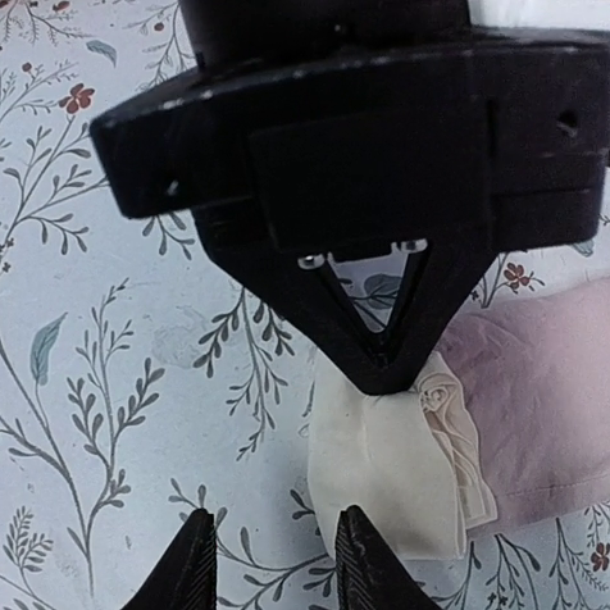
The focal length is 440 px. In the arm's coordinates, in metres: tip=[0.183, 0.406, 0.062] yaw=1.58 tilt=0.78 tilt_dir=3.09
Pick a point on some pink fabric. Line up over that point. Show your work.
Pink fabric: at (569, 374)
Going straight down, the gripper lands at: (268, 502)
Error right in the picture: about 0.130 m
Error up in the picture: about 0.038 m
Picture right, in the arm's axes = (cos(yaw), sin(yaw)) = (cos(1.58), sin(1.58)) = (-0.009, 1.000)
Picture up, in the arm's axes = (-sin(yaw), cos(yaw)) = (-1.000, -0.009)
Move = error right * picture right + error up * picture up = 0.130 * (-0.009, 1.000) + 0.038 * (-1.000, -0.009) = (-0.039, 0.130) m
Target = tip + move = (0.183, 0.406) + (-0.039, 0.130) = (0.144, 0.536) m
Length of the move = sqrt((-0.039)^2 + 0.130^2) = 0.136 m
Lined up to begin with (within 0.02 m)? 0.136 >= 0.02, so no
